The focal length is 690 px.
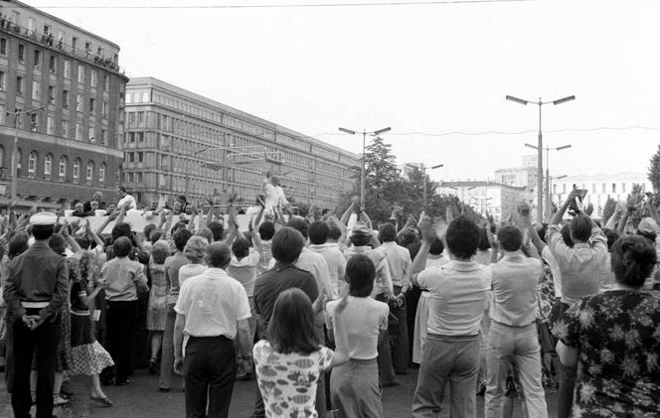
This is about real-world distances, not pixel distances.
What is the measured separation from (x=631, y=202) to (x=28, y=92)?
70291 millimetres

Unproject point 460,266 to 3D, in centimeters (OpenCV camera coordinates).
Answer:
(108, 47, 570)

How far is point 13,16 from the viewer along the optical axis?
226 feet

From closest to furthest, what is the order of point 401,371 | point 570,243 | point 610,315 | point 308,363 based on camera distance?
point 610,315
point 308,363
point 570,243
point 401,371

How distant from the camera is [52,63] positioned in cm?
7319

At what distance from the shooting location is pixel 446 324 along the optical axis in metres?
5.66

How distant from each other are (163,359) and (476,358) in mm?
4654

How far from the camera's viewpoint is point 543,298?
854 cm

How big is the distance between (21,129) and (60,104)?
7079 mm

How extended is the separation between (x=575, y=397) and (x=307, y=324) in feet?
5.52

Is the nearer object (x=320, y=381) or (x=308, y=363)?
(x=308, y=363)

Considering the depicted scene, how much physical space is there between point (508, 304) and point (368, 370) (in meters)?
1.74

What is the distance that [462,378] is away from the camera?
5637 millimetres

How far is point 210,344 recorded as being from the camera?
5977 mm

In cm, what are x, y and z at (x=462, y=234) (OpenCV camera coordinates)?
(108, 21, 562)

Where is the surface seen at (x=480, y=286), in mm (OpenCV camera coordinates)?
(1244, 640, 5715)

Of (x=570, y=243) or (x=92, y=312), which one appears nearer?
(x=570, y=243)

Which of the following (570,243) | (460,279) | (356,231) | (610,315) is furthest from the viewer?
(356,231)

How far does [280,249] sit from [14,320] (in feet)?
9.14

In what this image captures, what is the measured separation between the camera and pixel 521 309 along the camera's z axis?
638 cm

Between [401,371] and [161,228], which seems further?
[161,228]

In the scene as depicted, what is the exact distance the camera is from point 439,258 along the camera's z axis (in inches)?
339

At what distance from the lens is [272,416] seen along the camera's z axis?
14.9 ft
